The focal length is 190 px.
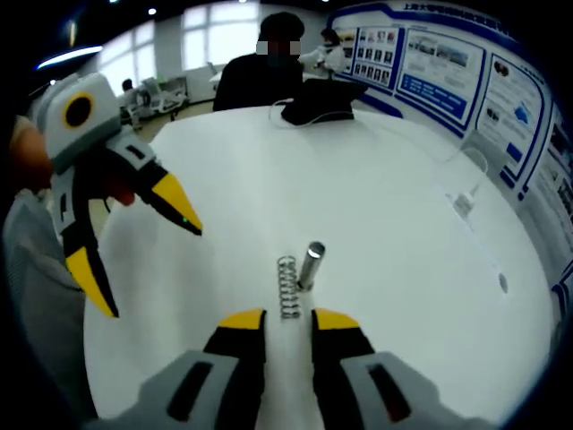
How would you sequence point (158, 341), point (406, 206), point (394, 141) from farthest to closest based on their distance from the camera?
point (394, 141) → point (406, 206) → point (158, 341)

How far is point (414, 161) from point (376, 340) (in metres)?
0.389

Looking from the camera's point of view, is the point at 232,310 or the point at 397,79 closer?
the point at 232,310

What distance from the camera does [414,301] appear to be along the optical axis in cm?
14.4

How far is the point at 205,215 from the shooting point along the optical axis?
0.200 metres

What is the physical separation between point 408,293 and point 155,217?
0.300m

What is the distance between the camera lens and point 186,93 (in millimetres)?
3126

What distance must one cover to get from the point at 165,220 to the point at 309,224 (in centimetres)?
17.0

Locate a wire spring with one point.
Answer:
(287, 285)

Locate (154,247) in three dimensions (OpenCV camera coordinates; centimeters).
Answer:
(-14.7, 2.9, 16.5)

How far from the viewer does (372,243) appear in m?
0.189

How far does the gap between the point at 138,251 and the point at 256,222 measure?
0.143m

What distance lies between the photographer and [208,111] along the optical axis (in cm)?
298.7

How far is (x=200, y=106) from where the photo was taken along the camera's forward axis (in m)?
3.377

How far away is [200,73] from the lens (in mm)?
2839

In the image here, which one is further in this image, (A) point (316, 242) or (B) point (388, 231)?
(B) point (388, 231)

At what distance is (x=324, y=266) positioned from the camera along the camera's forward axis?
6.64 inches

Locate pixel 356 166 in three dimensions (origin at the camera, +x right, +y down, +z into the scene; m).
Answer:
(0.113, -0.093, 0.293)

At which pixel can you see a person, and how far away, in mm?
(268, 77), 642 mm
